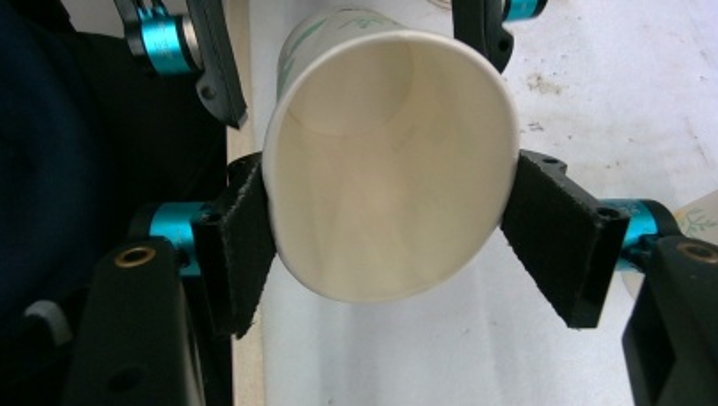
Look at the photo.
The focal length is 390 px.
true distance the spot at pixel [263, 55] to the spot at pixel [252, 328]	15.5 cm.
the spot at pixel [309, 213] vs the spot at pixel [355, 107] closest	The spot at pixel [309, 213].
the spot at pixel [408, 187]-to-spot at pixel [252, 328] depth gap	4.9 cm.
